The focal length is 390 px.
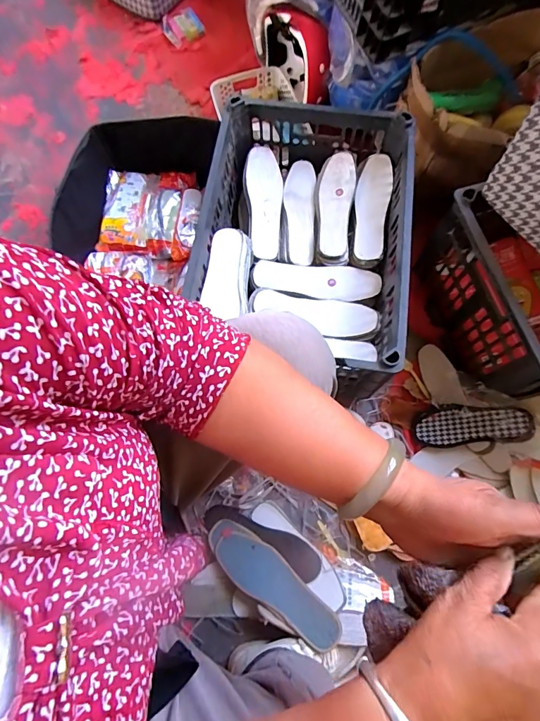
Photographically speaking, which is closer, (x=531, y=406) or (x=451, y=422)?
(x=531, y=406)

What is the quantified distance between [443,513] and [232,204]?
0.720m

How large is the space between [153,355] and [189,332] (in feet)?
0.109

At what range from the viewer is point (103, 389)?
24.9cm

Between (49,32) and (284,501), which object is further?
(49,32)

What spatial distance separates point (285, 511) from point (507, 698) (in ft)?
1.898

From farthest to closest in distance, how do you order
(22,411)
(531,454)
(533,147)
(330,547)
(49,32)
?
1. (49,32)
2. (330,547)
3. (531,454)
4. (533,147)
5. (22,411)

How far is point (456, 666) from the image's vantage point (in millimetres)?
226

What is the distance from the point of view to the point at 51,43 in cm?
126.9

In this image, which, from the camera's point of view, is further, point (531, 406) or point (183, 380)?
point (531, 406)

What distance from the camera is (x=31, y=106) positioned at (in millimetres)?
1171

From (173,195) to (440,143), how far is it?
60.1 centimetres

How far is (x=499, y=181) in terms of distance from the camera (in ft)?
1.976

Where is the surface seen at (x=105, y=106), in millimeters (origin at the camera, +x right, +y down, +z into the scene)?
(-475, -731, 1135)

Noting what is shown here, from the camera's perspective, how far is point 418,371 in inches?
33.68

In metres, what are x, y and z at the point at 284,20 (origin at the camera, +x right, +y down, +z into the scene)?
(0.034, -0.798, 0.923)

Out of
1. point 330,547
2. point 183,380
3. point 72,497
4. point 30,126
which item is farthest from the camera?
point 30,126

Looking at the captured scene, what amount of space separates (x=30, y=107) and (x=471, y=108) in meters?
1.212

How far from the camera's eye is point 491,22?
757 mm

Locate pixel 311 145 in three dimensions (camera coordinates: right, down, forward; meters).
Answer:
(0.082, -0.428, 0.784)

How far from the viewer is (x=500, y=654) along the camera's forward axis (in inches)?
8.84

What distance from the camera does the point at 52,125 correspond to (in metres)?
1.147

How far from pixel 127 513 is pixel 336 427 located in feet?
0.524
